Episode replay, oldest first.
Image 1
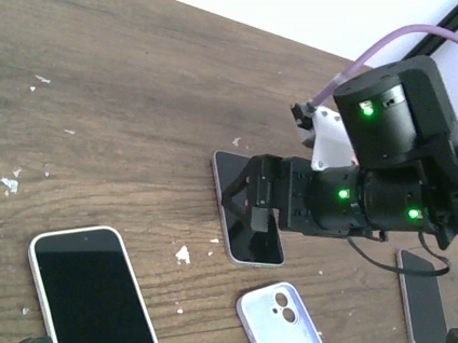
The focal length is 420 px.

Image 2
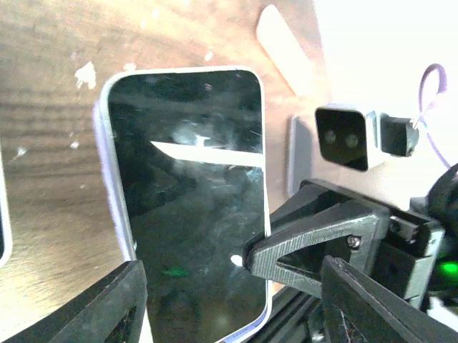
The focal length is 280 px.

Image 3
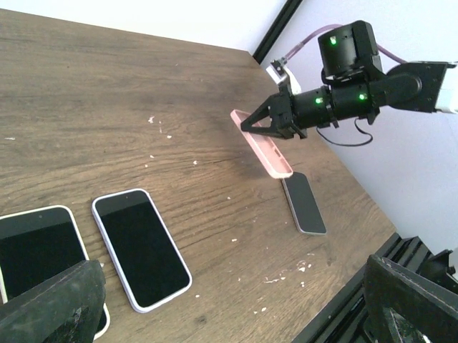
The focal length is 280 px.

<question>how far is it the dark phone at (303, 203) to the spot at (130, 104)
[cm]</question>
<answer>37.9 centimeters</answer>
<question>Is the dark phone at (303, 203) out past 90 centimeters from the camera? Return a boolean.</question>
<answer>false</answer>
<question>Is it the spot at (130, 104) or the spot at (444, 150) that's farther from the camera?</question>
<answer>the spot at (444, 150)</answer>
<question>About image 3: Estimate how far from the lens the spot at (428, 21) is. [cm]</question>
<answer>63.4 centimeters</answer>
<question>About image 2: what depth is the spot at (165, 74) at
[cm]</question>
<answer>10.8 centimeters</answer>
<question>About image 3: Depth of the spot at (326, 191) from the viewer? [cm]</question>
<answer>64.4 centimeters</answer>
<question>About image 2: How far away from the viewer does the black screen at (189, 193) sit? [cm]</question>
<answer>12.8 centimeters</answer>
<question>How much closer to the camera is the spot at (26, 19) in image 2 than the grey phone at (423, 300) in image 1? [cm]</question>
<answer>35.5 centimeters</answer>
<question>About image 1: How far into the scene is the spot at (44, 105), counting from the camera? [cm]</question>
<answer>43.7 centimeters</answer>
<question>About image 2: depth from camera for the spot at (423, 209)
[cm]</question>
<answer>20.6 centimeters</answer>
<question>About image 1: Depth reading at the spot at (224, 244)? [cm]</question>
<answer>44.3 centimeters</answer>
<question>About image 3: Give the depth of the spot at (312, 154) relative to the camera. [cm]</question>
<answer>72.2 centimeters</answer>
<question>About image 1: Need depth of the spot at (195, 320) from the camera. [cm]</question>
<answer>37.4 centimeters</answer>
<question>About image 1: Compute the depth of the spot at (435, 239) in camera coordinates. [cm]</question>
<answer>66.7 centimeters</answer>
